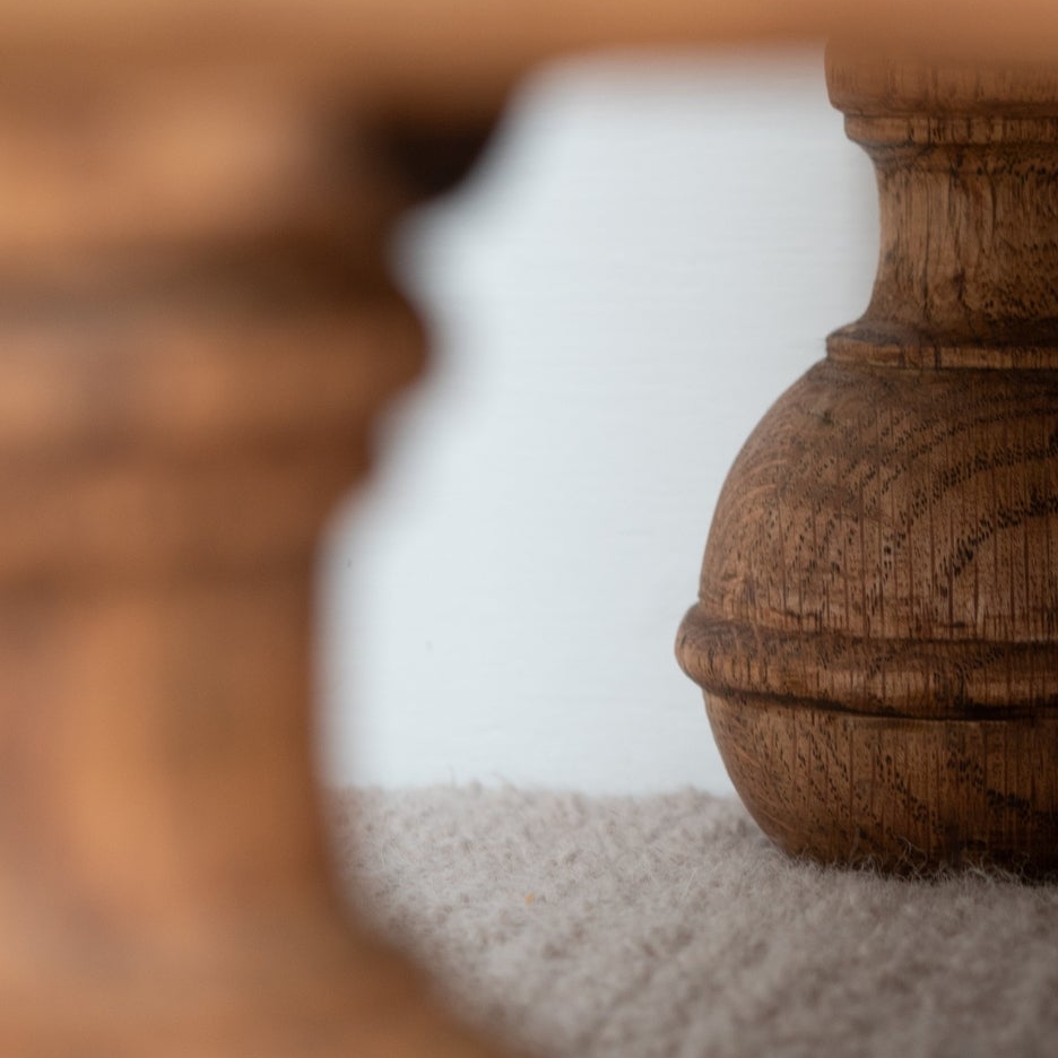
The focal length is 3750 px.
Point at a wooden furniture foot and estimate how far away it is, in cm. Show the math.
Location: (1024, 520)
Opposite edges: (1017, 77), (1024, 873)
Size in the image = √((1024 - 1017)² + (873 - 77)²) = 796 px
Physical size ≈ 12.0 cm
Depth = focal length · physical size / size in the image = 3750 · 12.0 / 796 = 56.5 cm
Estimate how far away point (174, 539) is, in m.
0.306
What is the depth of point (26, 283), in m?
0.301
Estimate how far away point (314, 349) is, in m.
0.305
